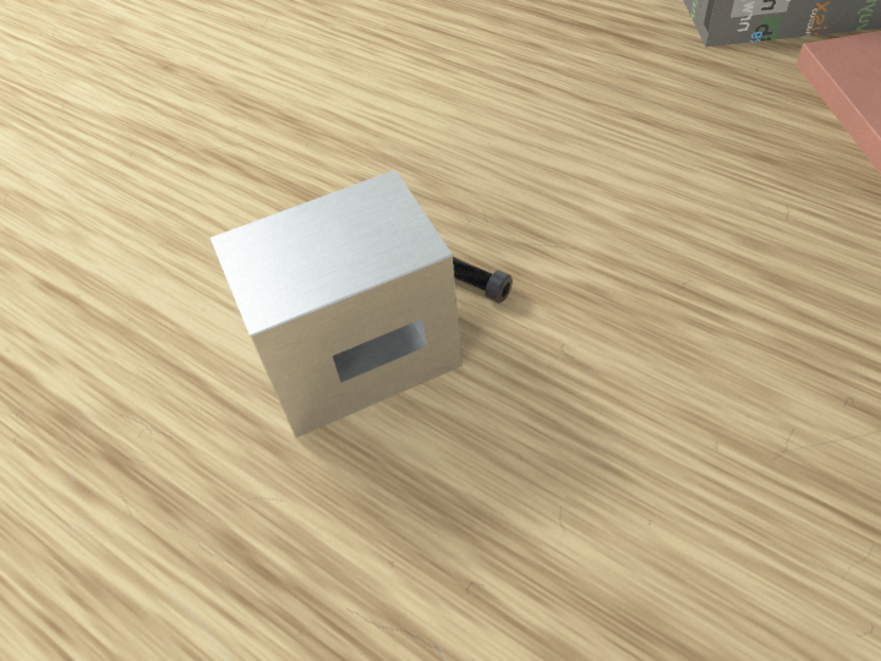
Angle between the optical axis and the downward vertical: 38 degrees
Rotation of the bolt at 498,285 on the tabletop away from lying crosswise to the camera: 33 degrees
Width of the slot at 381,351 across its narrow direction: 1.6 centimetres
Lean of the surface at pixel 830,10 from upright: 0 degrees
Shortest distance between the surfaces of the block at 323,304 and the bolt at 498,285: 1.1 centimetres
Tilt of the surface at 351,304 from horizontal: 90 degrees
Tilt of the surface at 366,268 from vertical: 90 degrees
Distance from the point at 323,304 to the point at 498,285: 8.9 centimetres
